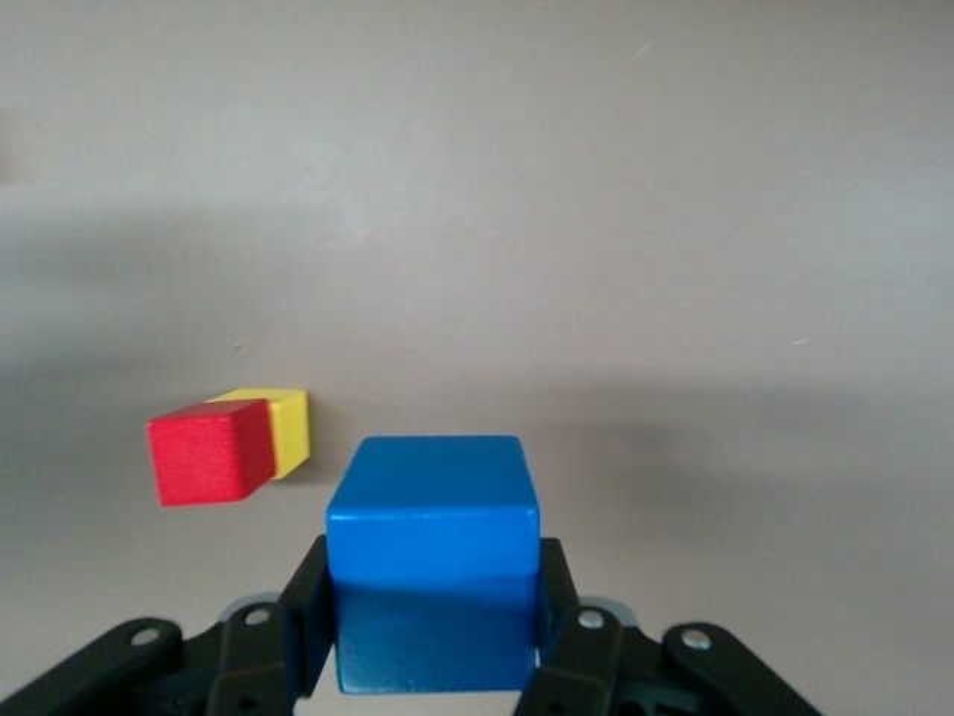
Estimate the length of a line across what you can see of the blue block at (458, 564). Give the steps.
Actual size ~ 4.9 cm
Edge pixels: (328, 564), (538, 564)
Apparent size = 538 - 328 = 210 px
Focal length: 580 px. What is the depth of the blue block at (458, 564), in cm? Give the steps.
Distance from the camera = focal length * actual size / apparent size = 580 * 4.9 / 210 = 13.5 cm
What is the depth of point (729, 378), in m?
0.38
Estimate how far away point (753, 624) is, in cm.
40.2
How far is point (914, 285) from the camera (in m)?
0.37
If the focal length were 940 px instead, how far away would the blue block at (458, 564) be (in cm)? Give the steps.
Distance from the camera = focal length * actual size / apparent size = 940 * 4.9 / 210 = 21.9 cm
